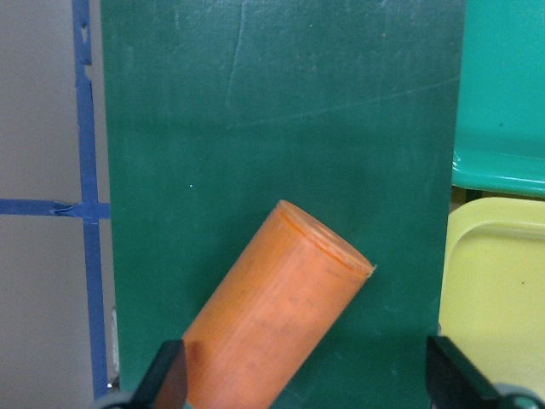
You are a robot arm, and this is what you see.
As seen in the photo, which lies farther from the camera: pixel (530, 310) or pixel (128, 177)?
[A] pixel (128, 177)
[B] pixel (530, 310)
[B]
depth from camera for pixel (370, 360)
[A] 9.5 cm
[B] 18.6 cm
[B]
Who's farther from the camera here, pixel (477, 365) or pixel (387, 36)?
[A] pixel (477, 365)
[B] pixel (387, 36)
[A]
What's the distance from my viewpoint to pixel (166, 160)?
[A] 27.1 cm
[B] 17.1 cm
[B]
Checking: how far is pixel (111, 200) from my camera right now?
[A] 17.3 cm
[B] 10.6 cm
[A]
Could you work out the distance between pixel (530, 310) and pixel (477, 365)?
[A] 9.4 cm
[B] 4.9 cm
[B]
